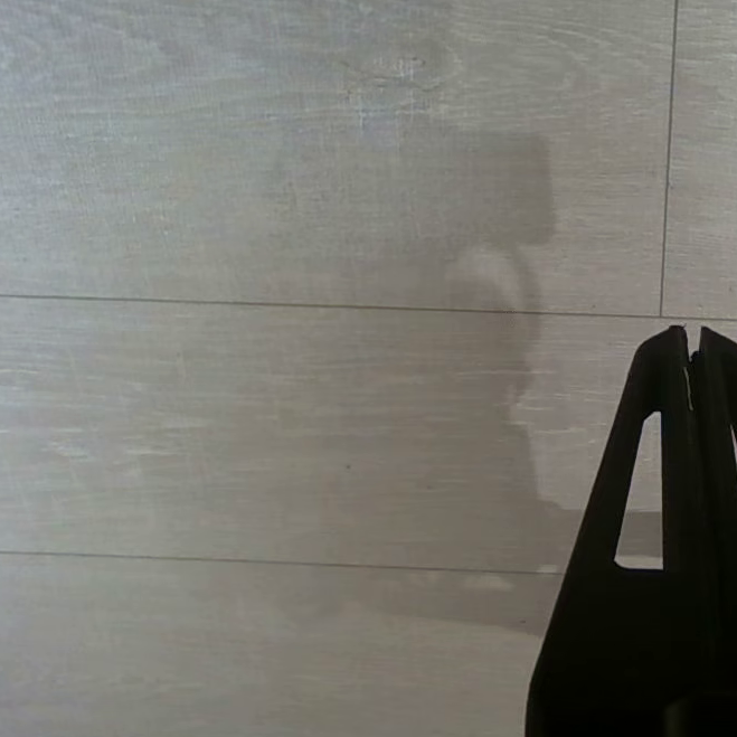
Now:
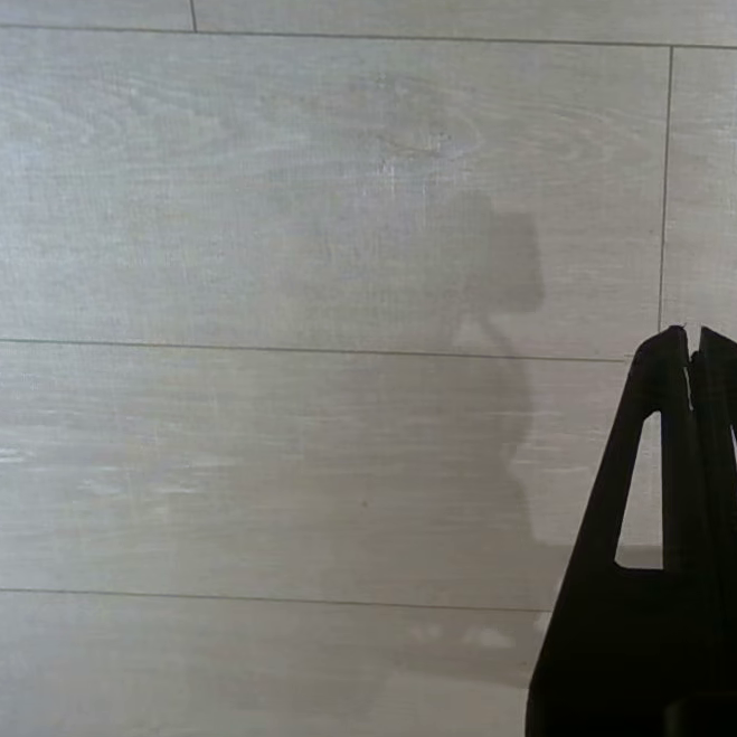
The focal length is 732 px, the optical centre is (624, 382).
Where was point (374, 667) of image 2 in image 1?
[367, 627]
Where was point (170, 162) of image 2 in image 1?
[106, 93]
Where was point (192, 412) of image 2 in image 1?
[157, 370]
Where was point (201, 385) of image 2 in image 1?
[164, 342]
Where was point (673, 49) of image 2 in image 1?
out of view
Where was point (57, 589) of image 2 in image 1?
[33, 551]
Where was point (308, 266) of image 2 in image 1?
[271, 212]
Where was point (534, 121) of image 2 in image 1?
[519, 44]
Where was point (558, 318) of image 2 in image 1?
[551, 269]
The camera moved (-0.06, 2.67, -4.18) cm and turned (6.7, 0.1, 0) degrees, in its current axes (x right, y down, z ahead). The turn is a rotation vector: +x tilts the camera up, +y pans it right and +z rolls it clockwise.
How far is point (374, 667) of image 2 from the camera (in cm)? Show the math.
Match in image 1: (367, 627)
Lens distortion: small
Without the rotation = (367, 627) rotated by (-6.7, -0.1, 0) degrees = (353, 727)
Parallax in y = 727 − 667 = 60 px
Pixels from centre = 727 − 382 = 345 px
Depth = (focal length × move down − pixels from centre × move ahead) ÷ parallax = (732 × 2.67 − 345 × (-4.18)) ÷ 60 = (1954.44 − (-1442.1)) ÷ 60 = 3396.54 ÷ 60 = 56.6 cm
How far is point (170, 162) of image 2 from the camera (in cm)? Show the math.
Match in image 1: (106, 93)
Lens distortion: small
Without the rotation = (106, 93) rotated by (-6.7, -0.1, 0) degrees = (124, 188)
Parallax in x = 124 − 170 = -46 px
Pixels from centre = 124 − 624 = -500 px
Depth = (focal length × move right − pixels from centre × move ahead) ÷ parallax = (732 × (-0.06) − (-500) × (-4.18)) ÷ (-46) = (-43.92 − 2090) ÷ (-46) = -2133.92 ÷ (-46) = 46.4 cm
